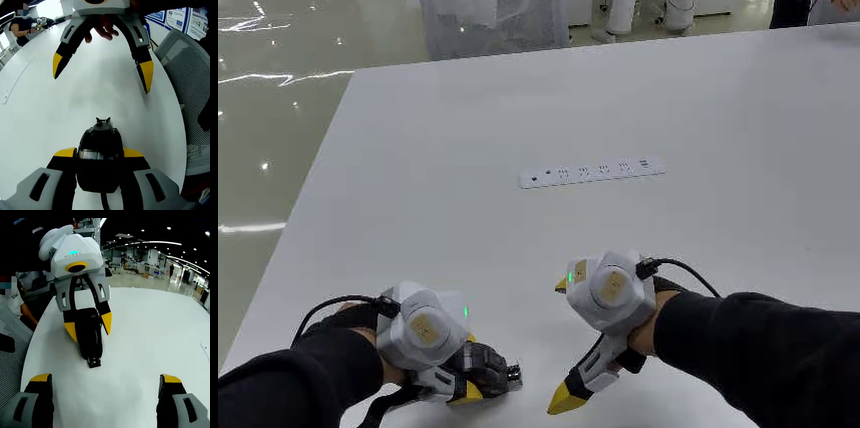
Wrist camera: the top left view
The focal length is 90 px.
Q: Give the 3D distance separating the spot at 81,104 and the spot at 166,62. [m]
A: Around 0.348 meters, point to point.
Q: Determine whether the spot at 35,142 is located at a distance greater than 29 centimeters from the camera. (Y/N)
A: N
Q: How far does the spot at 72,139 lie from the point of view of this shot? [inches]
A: About 6.3 inches from the camera.
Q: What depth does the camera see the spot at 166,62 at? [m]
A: 0.279 meters or so.
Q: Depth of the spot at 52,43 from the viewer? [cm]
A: It's about 41.2 centimeters away.
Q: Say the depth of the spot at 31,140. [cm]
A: Its depth is about 15.3 centimeters.
